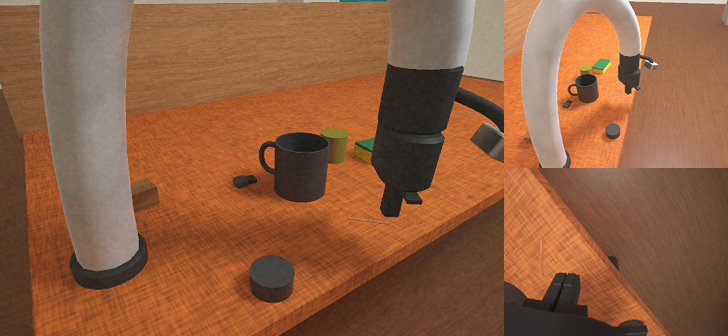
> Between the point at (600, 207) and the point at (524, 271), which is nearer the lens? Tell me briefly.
The point at (524, 271).
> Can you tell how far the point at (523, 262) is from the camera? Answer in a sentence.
It's 16.7 centimetres away.
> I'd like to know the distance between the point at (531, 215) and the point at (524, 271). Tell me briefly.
Around 8.8 centimetres, point to point.
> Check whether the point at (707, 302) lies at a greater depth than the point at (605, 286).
Yes
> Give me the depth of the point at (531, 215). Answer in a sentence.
It's about 14.1 centimetres away.
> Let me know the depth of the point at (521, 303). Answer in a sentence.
It's 17.9 centimetres away.
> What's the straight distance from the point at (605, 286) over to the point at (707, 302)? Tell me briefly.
Close to 139.8 centimetres.
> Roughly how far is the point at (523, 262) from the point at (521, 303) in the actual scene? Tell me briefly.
Just about 7.5 centimetres.
